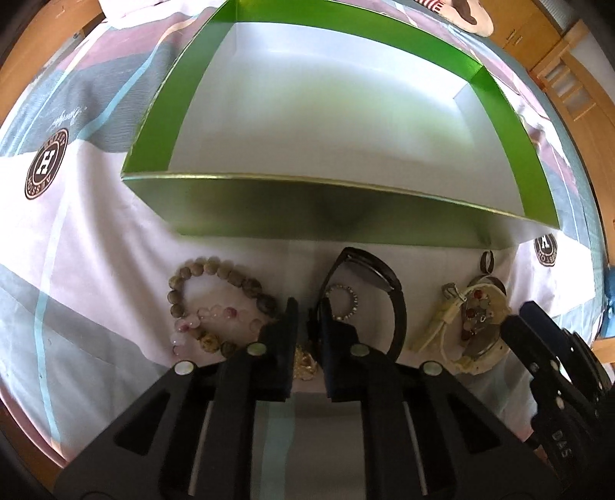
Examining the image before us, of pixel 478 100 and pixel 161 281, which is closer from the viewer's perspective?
pixel 161 281

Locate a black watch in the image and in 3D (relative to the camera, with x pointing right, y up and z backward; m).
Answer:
[384,292], at (0.050, -0.031, -0.145)

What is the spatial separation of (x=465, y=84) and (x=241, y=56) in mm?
262

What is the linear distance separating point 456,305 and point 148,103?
29.6 cm

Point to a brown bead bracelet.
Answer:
(215, 277)

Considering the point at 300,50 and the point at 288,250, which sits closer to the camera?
the point at 288,250

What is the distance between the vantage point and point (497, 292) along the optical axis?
126 millimetres

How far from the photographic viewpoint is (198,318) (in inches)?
4.63

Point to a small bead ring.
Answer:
(341, 302)

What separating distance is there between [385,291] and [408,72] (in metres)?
0.241

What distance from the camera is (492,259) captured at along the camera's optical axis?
0.170m

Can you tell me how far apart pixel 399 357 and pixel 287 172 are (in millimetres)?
145

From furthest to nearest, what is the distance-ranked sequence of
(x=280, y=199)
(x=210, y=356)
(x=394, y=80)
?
(x=394, y=80)
(x=210, y=356)
(x=280, y=199)

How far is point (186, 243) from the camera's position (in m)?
0.130

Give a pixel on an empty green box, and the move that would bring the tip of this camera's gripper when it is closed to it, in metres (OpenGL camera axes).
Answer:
(338, 215), offset (0.014, 0.047, 0.030)

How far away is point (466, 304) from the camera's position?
15.3 cm

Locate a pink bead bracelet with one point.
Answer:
(215, 319)

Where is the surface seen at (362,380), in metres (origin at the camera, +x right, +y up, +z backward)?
(0.018, -0.044, -0.067)

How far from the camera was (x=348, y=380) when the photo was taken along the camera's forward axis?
67 millimetres

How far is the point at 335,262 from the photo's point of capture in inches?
5.49

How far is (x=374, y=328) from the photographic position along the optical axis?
0.139 m

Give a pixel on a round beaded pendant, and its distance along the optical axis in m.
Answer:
(480,327), 0.146 m

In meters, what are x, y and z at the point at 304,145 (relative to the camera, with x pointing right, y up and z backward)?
(-0.002, 0.071, -0.160)
